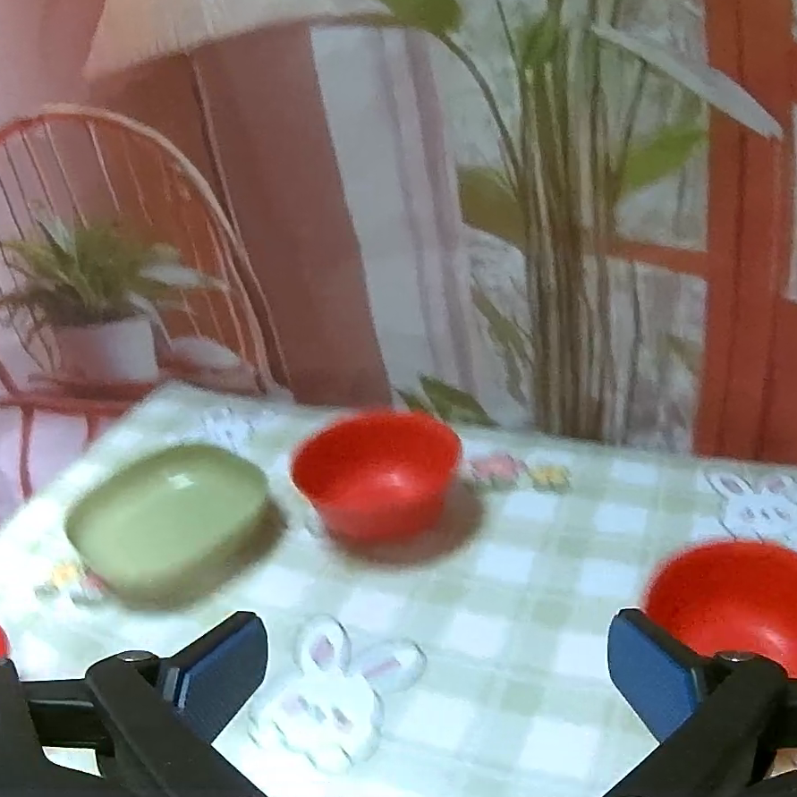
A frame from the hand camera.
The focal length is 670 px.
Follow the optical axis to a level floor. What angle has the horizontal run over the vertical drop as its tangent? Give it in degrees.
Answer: 61
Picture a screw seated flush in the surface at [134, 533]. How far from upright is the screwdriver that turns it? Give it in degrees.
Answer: 3
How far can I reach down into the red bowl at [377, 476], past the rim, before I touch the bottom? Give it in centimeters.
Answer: 4.7
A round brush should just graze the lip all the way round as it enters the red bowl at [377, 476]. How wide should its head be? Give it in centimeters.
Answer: 10.7
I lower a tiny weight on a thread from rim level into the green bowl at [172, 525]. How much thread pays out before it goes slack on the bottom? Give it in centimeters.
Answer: 2.4
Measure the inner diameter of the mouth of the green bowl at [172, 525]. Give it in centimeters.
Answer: 14.5
